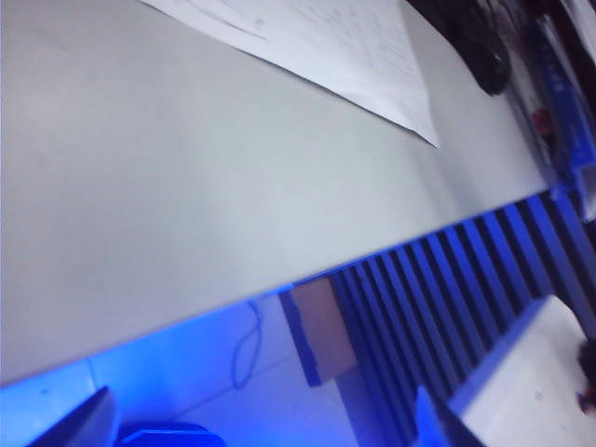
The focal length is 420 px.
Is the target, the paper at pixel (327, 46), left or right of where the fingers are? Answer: Right
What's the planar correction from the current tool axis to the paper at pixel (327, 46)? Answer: Right 0.9 in, then up 1.8 in
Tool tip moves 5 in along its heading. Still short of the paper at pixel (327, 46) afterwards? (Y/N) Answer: Y
